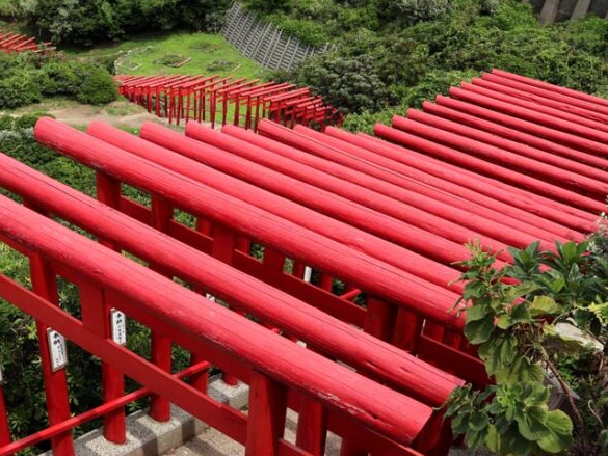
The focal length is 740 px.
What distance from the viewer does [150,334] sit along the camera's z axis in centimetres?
590

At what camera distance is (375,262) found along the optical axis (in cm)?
342

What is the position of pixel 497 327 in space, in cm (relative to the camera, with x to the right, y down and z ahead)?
(72, 38, 290)

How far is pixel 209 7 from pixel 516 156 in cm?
2426

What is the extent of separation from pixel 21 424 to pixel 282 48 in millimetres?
22656

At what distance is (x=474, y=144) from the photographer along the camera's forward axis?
7.51m

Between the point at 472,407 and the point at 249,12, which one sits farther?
the point at 249,12

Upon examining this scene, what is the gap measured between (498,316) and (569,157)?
5.36 m

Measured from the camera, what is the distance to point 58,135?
442 centimetres

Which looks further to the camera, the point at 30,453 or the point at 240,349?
the point at 30,453

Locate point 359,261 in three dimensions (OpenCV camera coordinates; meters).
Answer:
(0.24, 0.15, 3.39)

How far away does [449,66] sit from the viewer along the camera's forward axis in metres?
19.2

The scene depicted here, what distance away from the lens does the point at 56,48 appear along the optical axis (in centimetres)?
2836

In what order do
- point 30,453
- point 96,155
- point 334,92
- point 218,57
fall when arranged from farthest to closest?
point 218,57 → point 334,92 → point 30,453 → point 96,155

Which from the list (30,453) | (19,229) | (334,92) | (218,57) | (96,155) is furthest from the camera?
(218,57)

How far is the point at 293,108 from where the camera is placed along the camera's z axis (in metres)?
18.8

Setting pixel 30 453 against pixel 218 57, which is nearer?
pixel 30 453

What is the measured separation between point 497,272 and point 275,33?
2524cm

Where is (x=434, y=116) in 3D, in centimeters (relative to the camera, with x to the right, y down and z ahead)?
(140, -120, 828)

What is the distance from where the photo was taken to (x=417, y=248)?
4.03 meters

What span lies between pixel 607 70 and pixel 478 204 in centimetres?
1415

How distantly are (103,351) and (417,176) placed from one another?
11.0ft

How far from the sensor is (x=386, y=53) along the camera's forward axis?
20.4m
